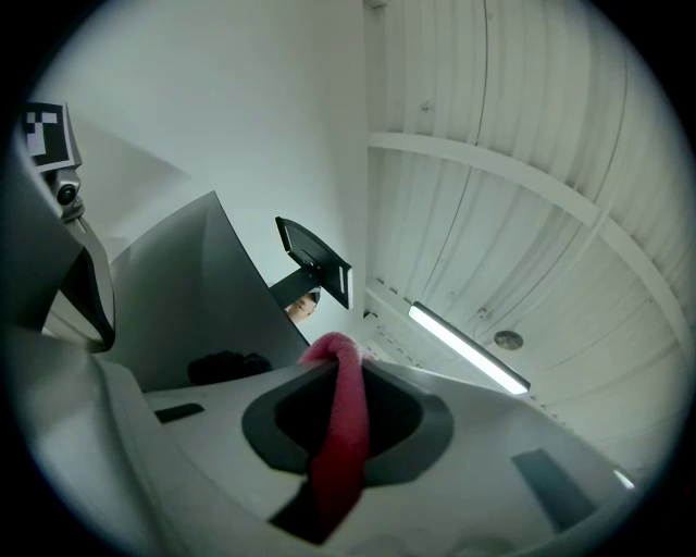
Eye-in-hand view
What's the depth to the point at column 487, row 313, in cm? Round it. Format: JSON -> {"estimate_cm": 113}
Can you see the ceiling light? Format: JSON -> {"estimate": true}
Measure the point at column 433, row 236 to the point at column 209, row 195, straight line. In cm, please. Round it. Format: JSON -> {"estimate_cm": 142}
